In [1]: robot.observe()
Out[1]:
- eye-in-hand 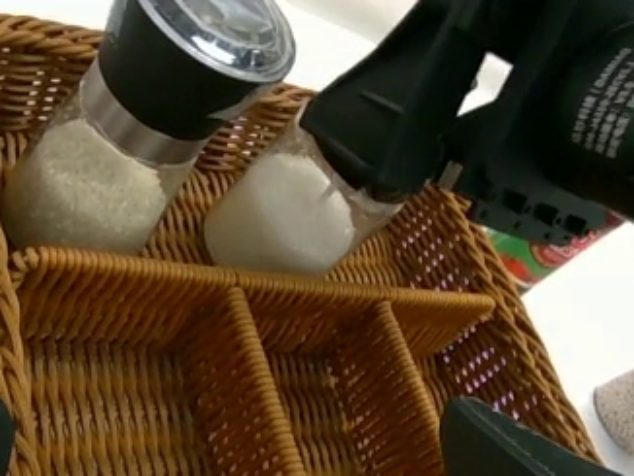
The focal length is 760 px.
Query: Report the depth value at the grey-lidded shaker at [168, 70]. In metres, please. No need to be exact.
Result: 0.24
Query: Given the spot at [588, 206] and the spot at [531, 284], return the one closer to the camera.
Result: spot at [588, 206]
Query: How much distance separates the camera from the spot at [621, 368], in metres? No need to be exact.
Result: 0.59
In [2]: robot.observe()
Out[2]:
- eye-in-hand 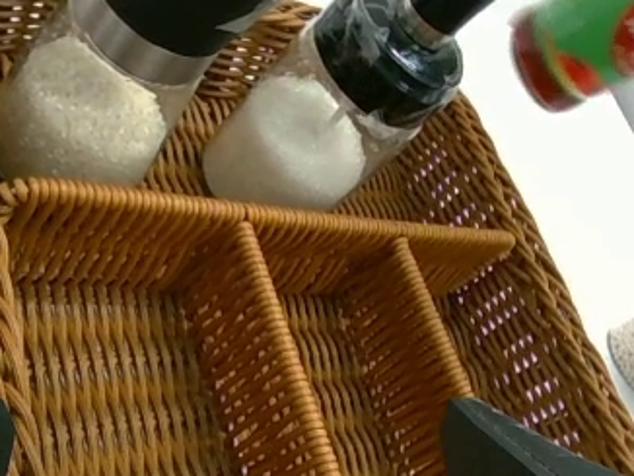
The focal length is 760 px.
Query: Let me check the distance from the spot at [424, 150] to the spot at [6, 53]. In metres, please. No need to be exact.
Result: 0.23
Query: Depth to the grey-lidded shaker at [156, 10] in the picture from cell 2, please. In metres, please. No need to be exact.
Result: 0.22
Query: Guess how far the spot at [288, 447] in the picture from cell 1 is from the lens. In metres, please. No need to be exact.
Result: 0.26
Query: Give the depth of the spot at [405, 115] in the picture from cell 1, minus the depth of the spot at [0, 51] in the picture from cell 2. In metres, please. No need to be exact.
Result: -0.06
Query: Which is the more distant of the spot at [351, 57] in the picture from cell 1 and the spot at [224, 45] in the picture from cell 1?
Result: spot at [351, 57] in the picture from cell 1
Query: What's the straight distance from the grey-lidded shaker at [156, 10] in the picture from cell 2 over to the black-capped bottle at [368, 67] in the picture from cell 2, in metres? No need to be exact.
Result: 0.09
